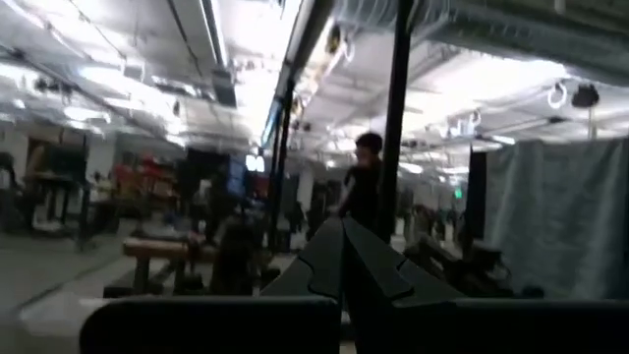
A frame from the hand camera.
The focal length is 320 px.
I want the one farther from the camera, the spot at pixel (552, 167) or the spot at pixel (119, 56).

the spot at pixel (119, 56)

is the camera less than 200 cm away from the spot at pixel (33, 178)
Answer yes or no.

no

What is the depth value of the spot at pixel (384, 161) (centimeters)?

around 86 cm

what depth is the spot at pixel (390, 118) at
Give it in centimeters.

around 85 cm

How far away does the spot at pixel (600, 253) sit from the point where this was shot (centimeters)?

around 195 cm

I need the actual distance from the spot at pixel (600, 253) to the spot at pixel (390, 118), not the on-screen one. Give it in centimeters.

around 200 cm

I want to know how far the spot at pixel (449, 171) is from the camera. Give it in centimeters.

around 481 cm

